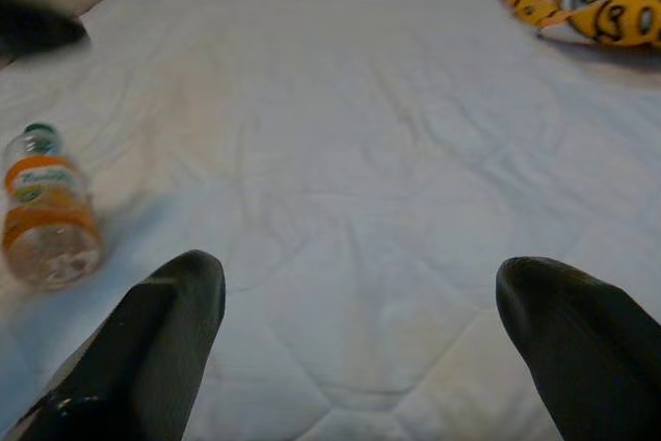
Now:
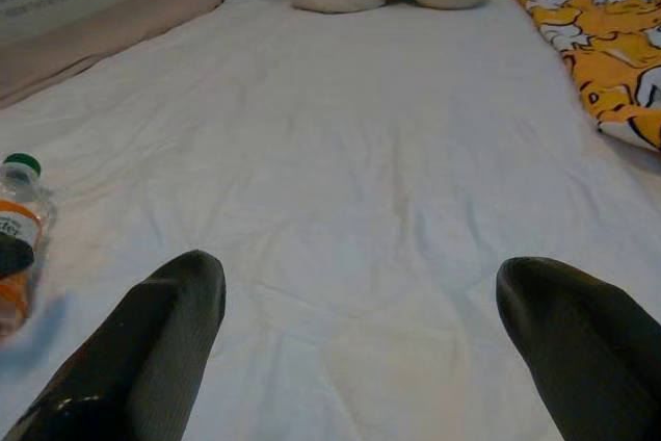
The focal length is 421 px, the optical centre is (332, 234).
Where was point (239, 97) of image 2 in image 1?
[207, 53]
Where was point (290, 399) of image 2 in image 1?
[377, 263]
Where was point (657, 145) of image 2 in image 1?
[591, 35]
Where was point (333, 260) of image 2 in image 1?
[365, 164]
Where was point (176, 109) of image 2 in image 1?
[148, 72]
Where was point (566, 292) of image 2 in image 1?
on the gripper
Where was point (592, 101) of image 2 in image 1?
[528, 13]
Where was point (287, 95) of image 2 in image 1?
[254, 45]
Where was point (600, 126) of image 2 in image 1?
[540, 32]
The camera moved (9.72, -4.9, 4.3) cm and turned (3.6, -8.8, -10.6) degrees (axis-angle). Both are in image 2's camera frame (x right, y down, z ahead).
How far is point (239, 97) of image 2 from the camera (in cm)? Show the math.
Same point in image 1: (207, 53)
Lens distortion: small
Without the rotation = (207, 53) rotated by (-3.6, 8.8, 10.6) degrees = (307, 75)
Parallax in x = 307 - 239 = 68 px
Pixels from centre = 307 - 332 = -25 px
Depth = (focal length * move right - pixels from centre * move ahead) / parallax = (421 * 9.72 - (-25) * 4.3) / 68 = (4092.12 - (-107.5)) / 68 = 4199.62 / 68 = 61.8 cm
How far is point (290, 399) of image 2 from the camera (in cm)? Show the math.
Same point in image 1: (377, 263)
Lens distortion: small
Without the rotation = (377, 263) rotated by (-3.6, 8.8, 10.6) degrees = (435, 305)
Parallax in x = 435 - 290 = 145 px
Pixels from centre = 435 - 332 = 103 px
Depth = (focal length * move right - pixels from centre * move ahead) / parallax = (421 * 9.72 - 103 * 4.3) / 145 = (4092.12 - 442.9) / 145 = 3649.22 / 145 = 25.2 cm
